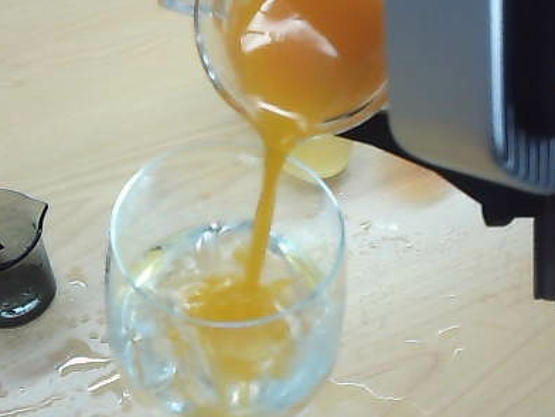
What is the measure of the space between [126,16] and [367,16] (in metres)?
0.443

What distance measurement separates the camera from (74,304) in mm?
381

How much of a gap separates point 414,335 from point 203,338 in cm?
23.1

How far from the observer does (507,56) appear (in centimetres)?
9.7

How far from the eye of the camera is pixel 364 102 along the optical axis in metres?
0.183

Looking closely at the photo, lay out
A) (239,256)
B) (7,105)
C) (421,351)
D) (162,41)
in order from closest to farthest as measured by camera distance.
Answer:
(239,256) → (421,351) → (7,105) → (162,41)

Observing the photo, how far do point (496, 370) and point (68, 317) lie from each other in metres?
0.251

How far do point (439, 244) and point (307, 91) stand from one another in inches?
10.80

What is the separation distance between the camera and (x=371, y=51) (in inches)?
7.13

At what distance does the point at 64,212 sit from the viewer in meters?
0.426

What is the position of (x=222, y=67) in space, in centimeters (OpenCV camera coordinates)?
(-1.6, -4.1, 18.7)

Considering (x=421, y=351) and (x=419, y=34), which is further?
(x=421, y=351)

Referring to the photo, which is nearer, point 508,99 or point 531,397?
point 508,99

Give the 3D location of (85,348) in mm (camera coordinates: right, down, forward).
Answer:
(-110, 80, 364)

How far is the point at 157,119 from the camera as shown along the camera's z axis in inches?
19.36

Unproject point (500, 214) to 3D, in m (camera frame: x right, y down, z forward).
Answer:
(0.063, 0.002, 0.186)

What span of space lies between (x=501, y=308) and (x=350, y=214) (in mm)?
112

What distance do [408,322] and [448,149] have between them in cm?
29.8

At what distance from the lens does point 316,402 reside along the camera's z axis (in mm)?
354

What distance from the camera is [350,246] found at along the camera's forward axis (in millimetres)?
426

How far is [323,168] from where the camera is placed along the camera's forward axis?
470mm

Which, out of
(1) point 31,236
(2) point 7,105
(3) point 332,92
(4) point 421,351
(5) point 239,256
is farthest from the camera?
(2) point 7,105
